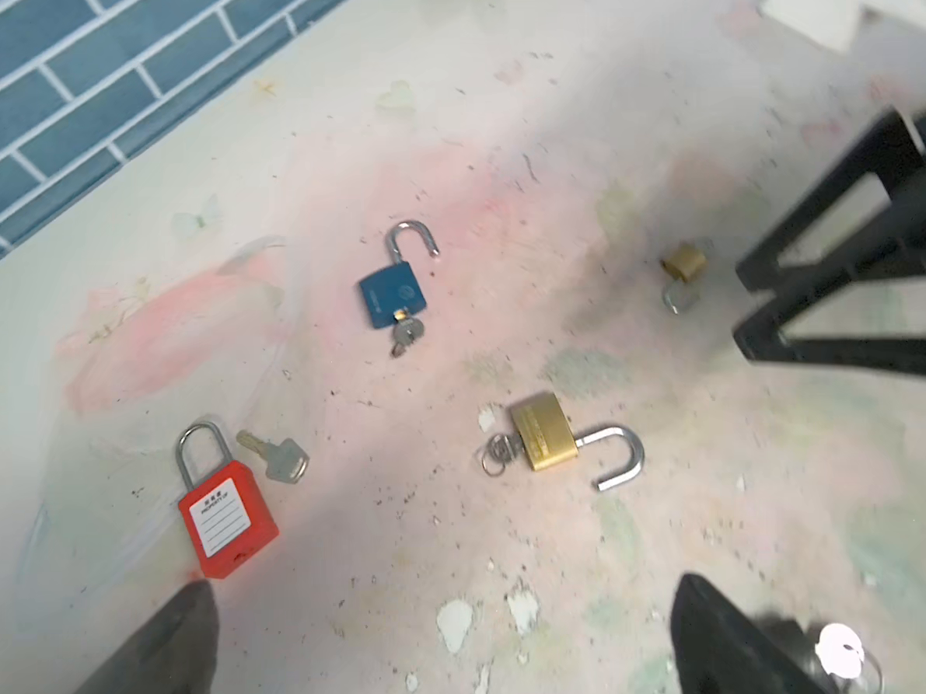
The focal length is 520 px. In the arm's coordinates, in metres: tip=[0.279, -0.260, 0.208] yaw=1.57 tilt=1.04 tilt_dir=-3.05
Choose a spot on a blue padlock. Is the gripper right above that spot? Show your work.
Blue padlock: at (390, 288)
Where the gripper would land: (496, 635)
Offset right in the image ≈ -0.058 m
Offset up in the image ≈ 0.187 m
Image right, in the arm's axes = (cos(yaw), sin(yaw)) = (cos(1.57), sin(1.57)) = (0.001, 1.000)
Image up, in the arm's axes = (-sin(yaw), cos(yaw)) = (-1.000, 0.001)
Move = offset right × image right + offset up × image up = -0.058 × (0.001, 1.000) + 0.187 × (-1.000, 0.001) = (-0.187, -0.058) m
Goal = tip + move = (0.279, -0.260) + (-0.187, -0.058) = (0.092, -0.318) m
Distance to move = √((-0.187)² + (-0.058)²) = 0.196 m
Lined up (within 0.02 m)? 0.196 ≥ 0.02, so no
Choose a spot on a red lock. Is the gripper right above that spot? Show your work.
Red lock: at (229, 521)
Where the gripper would land: (496, 635)
Offset right in the image ≈ -0.144 m
Offset up in the image ≈ 0.052 m
Image right, in the arm's axes = (cos(yaw), sin(yaw)) = (cos(1.57), sin(1.57)) = (0.001, 1.000)
Image up, in the arm's axes = (-sin(yaw), cos(yaw)) = (-1.000, 0.001)
Move = offset right × image right + offset up × image up = -0.144 × (0.001, 1.000) + 0.052 × (-1.000, 0.001) = (-0.052, -0.144) m
Goal = tip + move = (0.279, -0.260) + (-0.052, -0.144) = (0.227, -0.404) m
Distance to move = √((-0.052)² + (-0.144)²) = 0.153 m
Lined up (within 0.02 m)? 0.153 ≥ 0.02, so no
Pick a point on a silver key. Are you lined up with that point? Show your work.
Silver key: at (286, 460)
Where the gripper would land: (496, 635)
Offset right in the image ≈ -0.124 m
Offset up in the image ≈ 0.088 m
Image right, in the arm's axes = (cos(yaw), sin(yaw)) = (cos(1.57), sin(1.57)) = (0.001, 1.000)
Image up, in the arm's axes = (-sin(yaw), cos(yaw)) = (-1.000, 0.001)
Move = offset right × image right + offset up × image up = -0.124 × (0.001, 1.000) + 0.088 × (-1.000, 0.001) = (-0.088, -0.124) m
Goal = tip + move = (0.279, -0.260) + (-0.088, -0.124) = (0.191, -0.384) m
Distance to move = √((-0.088)² + (-0.124)²) = 0.152 m
Lined up (within 0.02 m)? 0.152 ≥ 0.02, so no
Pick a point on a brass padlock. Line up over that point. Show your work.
Brass padlock: at (546, 441)
Where the gripper would land: (496, 635)
Offset right in the image ≈ 0.034 m
Offset up in the image ≈ 0.086 m
Image right, in the arm's axes = (cos(yaw), sin(yaw)) = (cos(1.57), sin(1.57)) = (0.001, 1.000)
Image up, in the arm's axes = (-sin(yaw), cos(yaw)) = (-1.000, 0.001)
Move = offset right × image right + offset up × image up = 0.034 × (0.001, 1.000) + 0.086 × (-1.000, 0.001) = (-0.086, 0.034) m
Goal = tip + move = (0.279, -0.260) + (-0.086, 0.034) = (0.193, -0.226) m
Distance to move = √((-0.086)² + 0.034²) = 0.092 m
Lined up already (within 0.02 m)? 0.092 ≥ 0.02, so no
